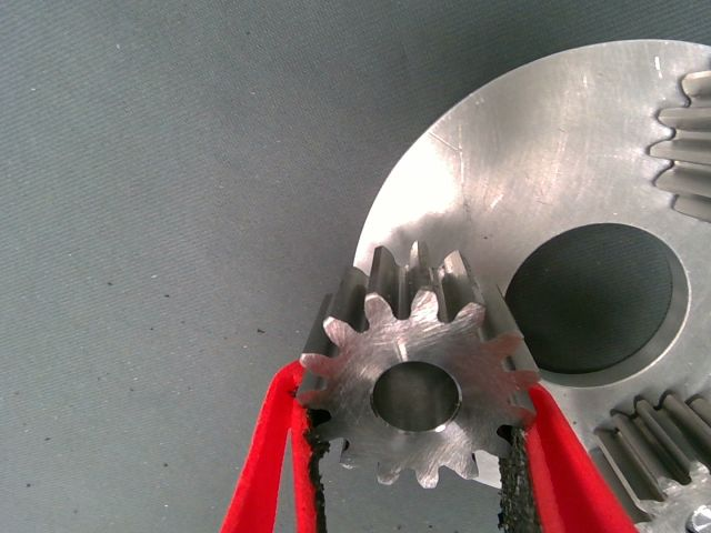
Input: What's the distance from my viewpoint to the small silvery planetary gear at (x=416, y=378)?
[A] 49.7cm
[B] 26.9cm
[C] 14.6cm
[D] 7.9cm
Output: D
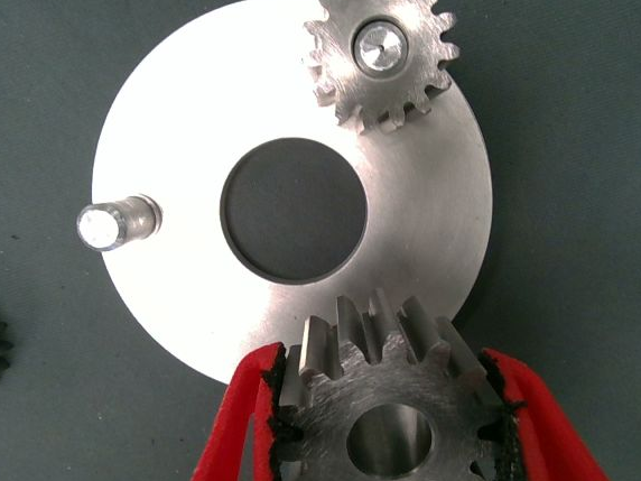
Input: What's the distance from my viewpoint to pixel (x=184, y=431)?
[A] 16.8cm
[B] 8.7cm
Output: A
